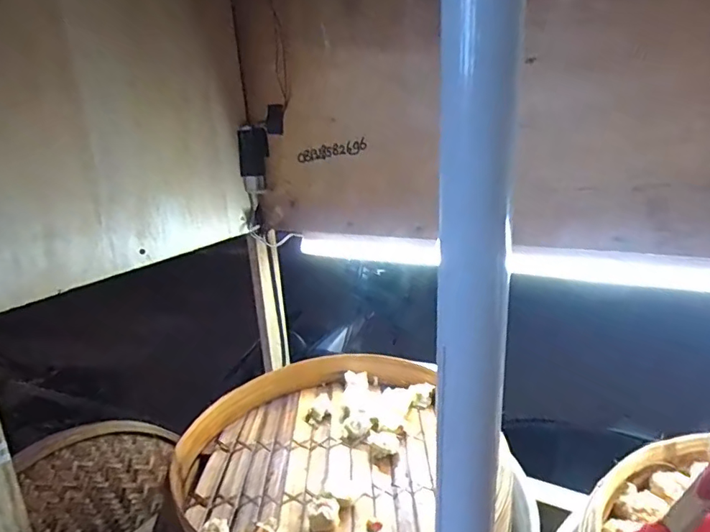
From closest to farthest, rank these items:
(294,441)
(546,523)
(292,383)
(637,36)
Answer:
(637,36)
(546,523)
(294,441)
(292,383)

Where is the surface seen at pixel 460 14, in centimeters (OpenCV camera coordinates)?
(3.6, -8.5, 17.1)

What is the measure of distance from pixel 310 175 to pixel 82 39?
33.2cm

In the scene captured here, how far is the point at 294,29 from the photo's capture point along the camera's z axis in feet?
2.291

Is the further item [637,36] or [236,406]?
[236,406]

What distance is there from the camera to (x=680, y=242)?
542 millimetres

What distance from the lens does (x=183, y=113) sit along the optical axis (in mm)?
687

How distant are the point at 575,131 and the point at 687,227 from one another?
0.507 ft

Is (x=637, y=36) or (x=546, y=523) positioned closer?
(x=637, y=36)

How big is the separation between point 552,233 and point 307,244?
1.228 ft

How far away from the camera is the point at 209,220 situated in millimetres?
743

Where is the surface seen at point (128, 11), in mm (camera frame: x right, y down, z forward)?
(-279, -313, 625)

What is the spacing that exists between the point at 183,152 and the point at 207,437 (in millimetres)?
386

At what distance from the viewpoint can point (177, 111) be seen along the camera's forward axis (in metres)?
0.678

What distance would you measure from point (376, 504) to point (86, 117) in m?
0.539

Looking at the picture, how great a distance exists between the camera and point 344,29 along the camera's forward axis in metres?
0.678

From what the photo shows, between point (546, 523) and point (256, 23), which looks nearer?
point (546, 523)

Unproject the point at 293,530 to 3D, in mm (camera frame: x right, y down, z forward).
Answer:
(-65, 278, 535)

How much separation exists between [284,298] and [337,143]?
0.307 metres

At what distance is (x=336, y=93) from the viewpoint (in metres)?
0.711

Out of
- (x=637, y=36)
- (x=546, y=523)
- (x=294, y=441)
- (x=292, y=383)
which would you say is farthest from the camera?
(x=292, y=383)

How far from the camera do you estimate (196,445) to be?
64.6cm

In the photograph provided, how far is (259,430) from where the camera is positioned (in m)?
0.697
